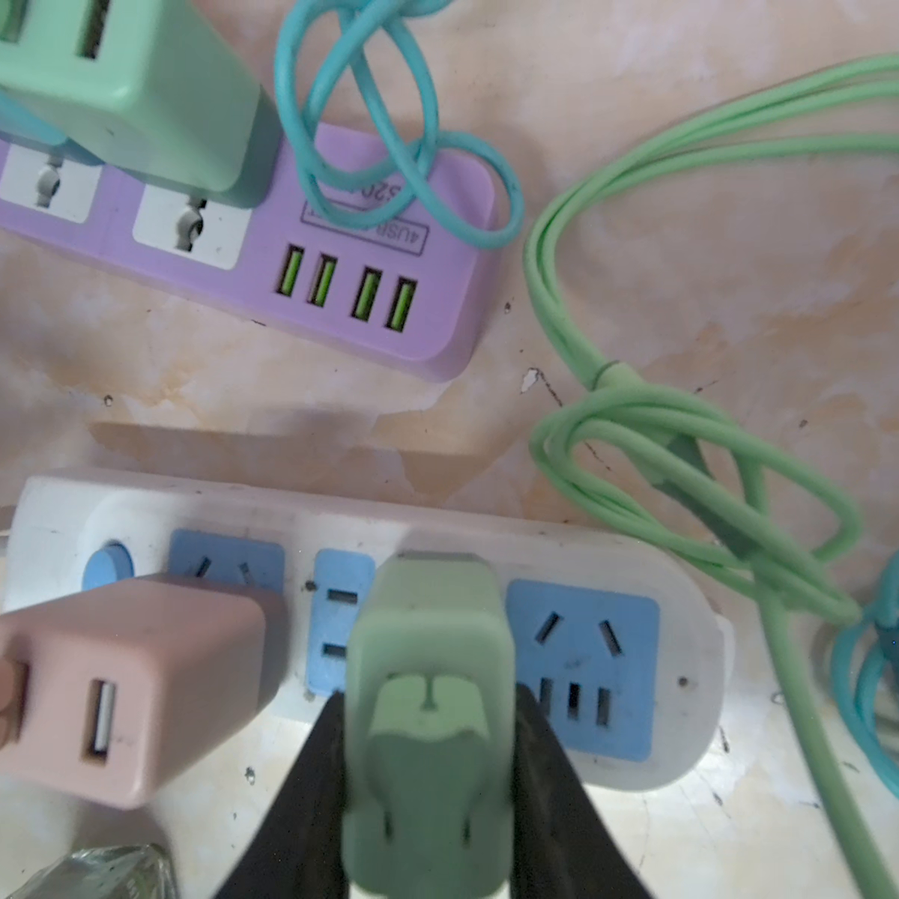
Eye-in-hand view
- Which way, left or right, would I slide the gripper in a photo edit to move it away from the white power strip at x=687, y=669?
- Left
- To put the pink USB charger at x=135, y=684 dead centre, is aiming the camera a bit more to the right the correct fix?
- No
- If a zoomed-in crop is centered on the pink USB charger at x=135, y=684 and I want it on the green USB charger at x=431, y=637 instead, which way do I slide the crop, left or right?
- Right
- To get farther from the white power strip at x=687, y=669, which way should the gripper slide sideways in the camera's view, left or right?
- Left
